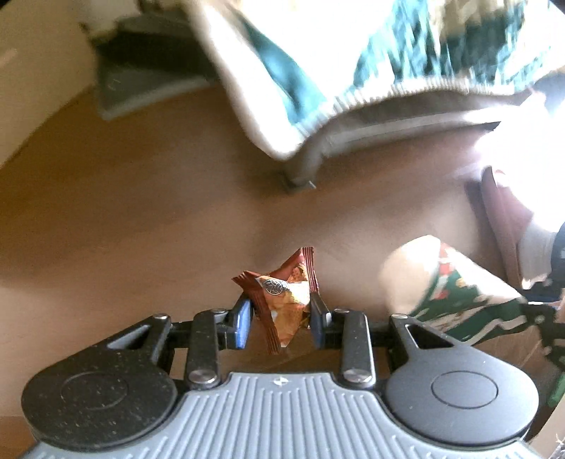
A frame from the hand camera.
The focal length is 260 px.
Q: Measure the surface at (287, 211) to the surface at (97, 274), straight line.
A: approx 29.1cm
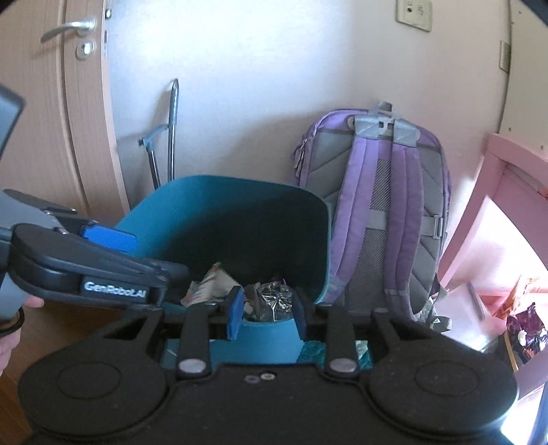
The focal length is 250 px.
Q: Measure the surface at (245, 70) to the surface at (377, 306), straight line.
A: approx 57.1cm
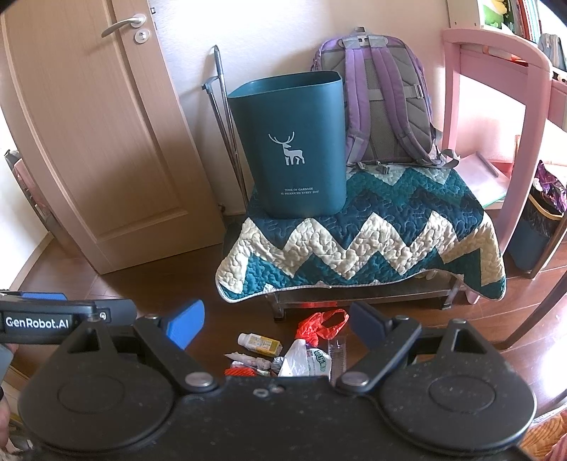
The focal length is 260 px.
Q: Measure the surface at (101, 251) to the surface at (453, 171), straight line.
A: approx 146.6cm
